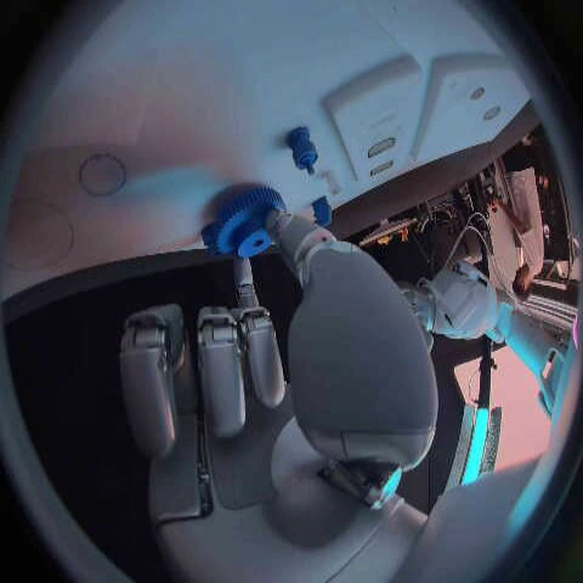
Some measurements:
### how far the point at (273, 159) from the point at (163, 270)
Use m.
0.179

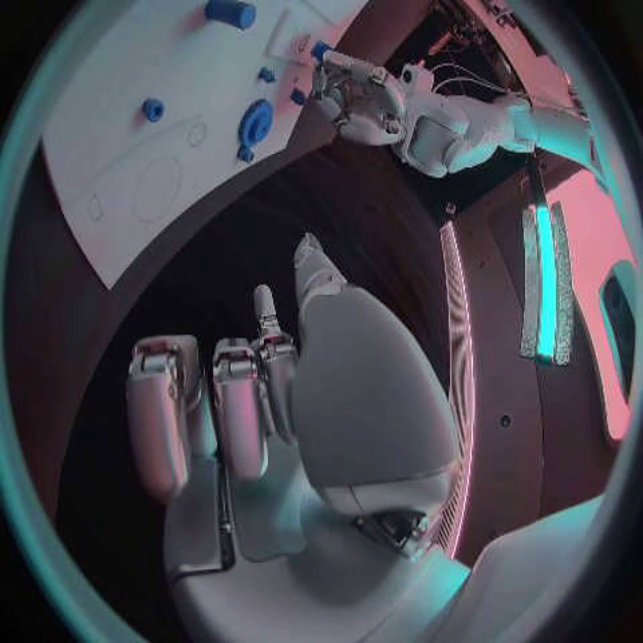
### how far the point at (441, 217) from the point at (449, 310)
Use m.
1.362

